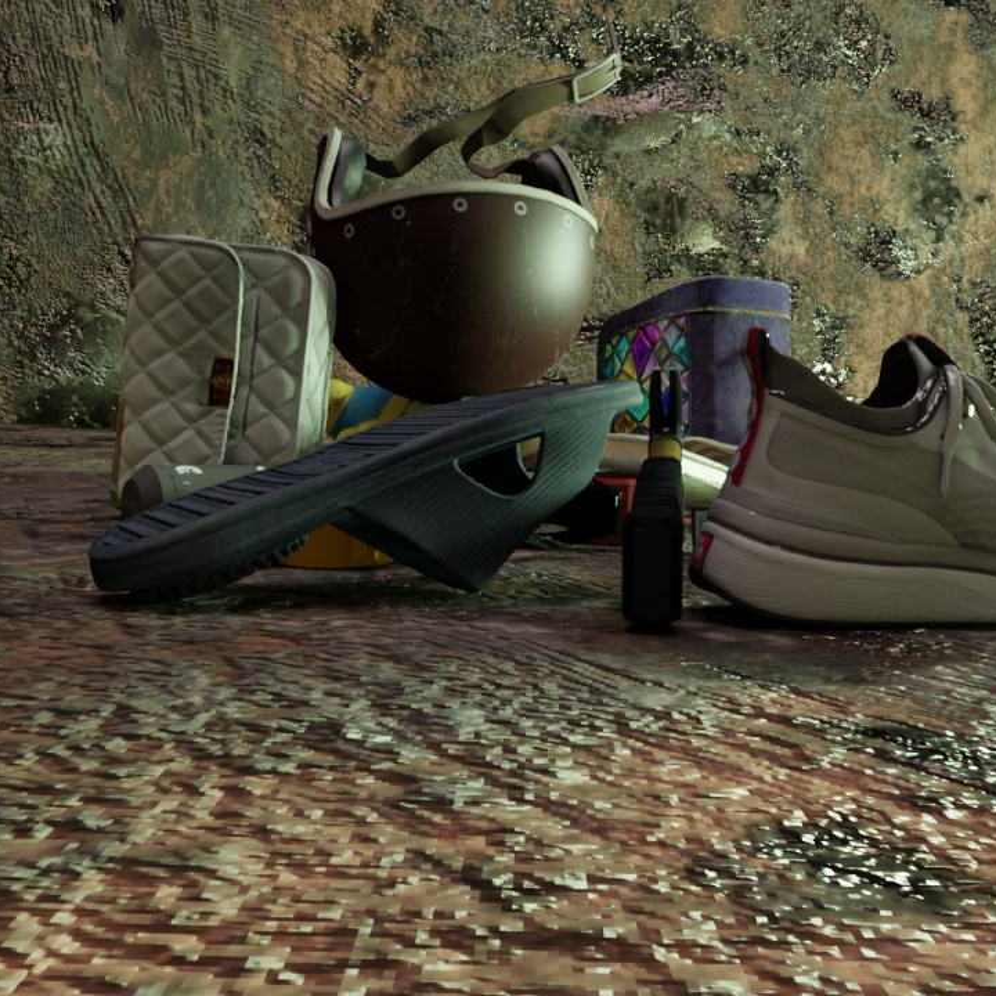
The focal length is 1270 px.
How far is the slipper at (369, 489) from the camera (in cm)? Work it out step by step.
Opposite edges: (89, 573), (600, 458)
Physical size parallel to the image plane ≈ 24.1 cm
Size in the image = √((600 − 89)² + (573 − 458)²) = 524 px
Depth = focal length × physical size / size in the image = 1270 × 24.1 / 524 = 58.4 cm
